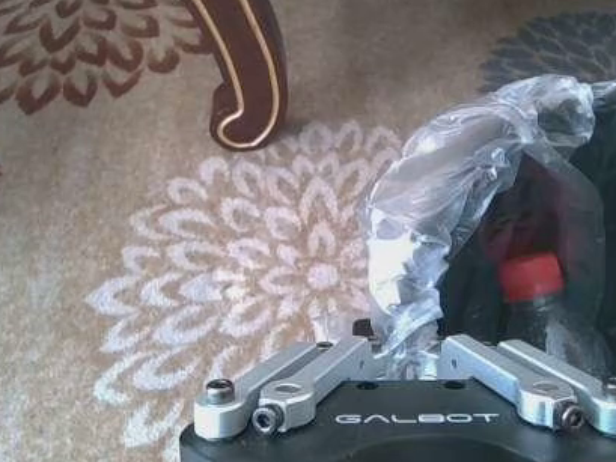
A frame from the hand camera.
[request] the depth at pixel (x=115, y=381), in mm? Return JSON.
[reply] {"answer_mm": 568}
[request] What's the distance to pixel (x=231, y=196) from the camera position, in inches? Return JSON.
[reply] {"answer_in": 27.1}
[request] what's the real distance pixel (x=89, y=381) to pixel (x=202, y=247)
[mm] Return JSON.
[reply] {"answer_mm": 167}
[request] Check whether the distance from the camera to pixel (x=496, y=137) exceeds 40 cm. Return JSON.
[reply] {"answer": false}
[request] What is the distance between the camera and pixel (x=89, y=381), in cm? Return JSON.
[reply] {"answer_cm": 56.9}
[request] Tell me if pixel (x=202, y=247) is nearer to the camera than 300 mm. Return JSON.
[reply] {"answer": false}
